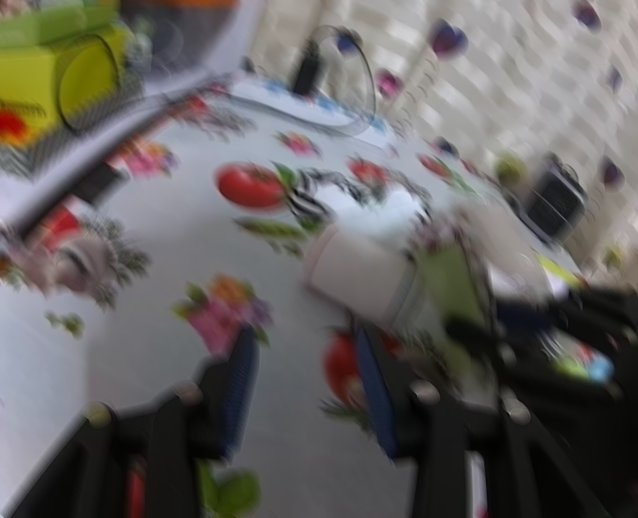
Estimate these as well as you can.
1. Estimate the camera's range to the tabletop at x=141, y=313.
6.3 in
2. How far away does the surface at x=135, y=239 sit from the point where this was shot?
7.5 in
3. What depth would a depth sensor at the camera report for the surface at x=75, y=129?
8.8 in
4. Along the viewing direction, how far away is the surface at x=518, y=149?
20.9 in
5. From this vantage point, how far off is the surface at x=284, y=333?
7.4 in
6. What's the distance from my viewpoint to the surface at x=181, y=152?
10.8 in
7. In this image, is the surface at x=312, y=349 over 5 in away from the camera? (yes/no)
yes
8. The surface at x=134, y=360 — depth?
5.5 in
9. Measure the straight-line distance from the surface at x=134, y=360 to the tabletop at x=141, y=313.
1.2 in
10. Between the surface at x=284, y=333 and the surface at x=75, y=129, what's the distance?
11.2 in
